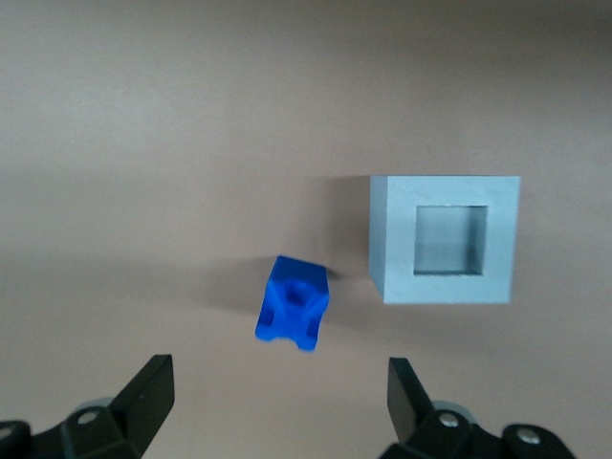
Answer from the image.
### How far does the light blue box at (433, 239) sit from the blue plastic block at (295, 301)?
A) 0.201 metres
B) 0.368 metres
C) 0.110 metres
C

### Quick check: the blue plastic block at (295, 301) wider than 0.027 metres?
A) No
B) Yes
B

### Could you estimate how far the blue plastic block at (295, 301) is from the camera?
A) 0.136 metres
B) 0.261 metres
B

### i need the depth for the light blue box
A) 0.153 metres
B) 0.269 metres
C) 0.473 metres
B

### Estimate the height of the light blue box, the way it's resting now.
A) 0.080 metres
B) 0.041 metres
A

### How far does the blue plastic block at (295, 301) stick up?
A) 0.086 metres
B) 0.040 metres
A

